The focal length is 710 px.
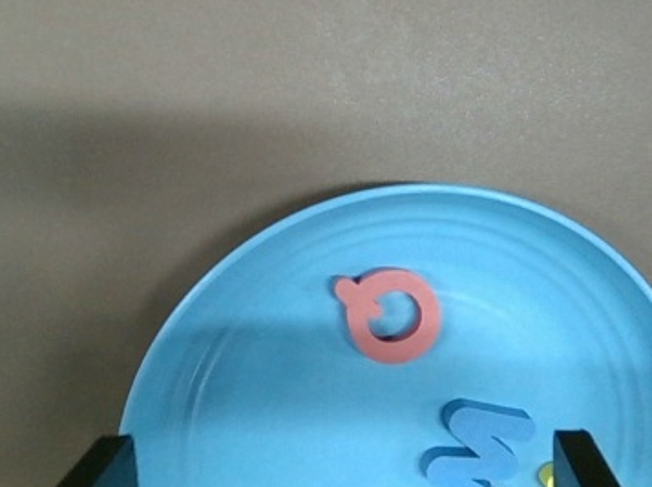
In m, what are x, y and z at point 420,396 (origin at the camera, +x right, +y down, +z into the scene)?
(0.034, 0.054, 0.252)

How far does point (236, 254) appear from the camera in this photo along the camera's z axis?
221mm

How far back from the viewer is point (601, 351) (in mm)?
246

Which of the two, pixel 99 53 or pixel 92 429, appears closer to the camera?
pixel 99 53

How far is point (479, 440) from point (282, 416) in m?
0.070

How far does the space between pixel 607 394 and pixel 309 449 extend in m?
0.108

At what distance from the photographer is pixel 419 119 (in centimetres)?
24.2

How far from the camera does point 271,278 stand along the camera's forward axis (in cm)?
23.5

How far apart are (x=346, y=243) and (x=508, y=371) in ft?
0.249

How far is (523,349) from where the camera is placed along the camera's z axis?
250 mm

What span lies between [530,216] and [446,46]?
6.6 cm

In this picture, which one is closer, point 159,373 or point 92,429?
point 159,373

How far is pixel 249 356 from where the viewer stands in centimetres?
24.4

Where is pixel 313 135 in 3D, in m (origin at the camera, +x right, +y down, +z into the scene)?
(-0.004, -0.037, 0.242)

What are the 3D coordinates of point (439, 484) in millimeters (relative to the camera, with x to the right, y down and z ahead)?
(40, 85, 254)

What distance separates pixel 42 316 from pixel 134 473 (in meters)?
0.110

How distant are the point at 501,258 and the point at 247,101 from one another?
10.2 centimetres

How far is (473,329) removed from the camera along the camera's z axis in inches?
9.77

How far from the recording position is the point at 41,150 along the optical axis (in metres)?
0.240

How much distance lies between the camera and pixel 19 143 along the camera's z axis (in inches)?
9.41
